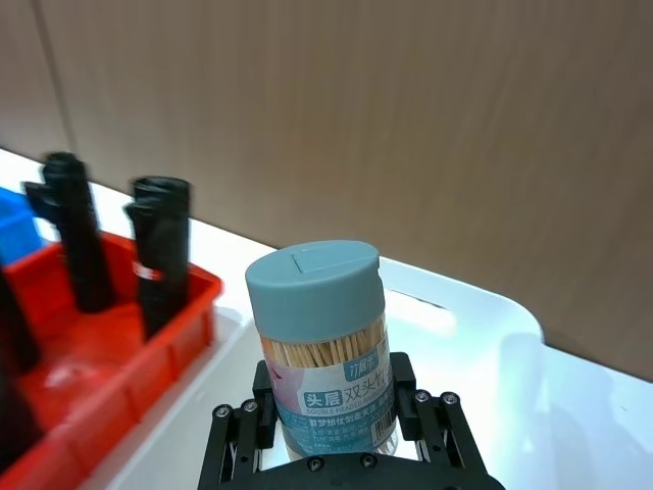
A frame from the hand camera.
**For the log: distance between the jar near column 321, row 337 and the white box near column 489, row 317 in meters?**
0.25 m

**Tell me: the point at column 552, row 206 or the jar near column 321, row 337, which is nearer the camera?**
the jar near column 321, row 337

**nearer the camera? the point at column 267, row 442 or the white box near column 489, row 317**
the point at column 267, row 442

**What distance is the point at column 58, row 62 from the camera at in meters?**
0.54 m

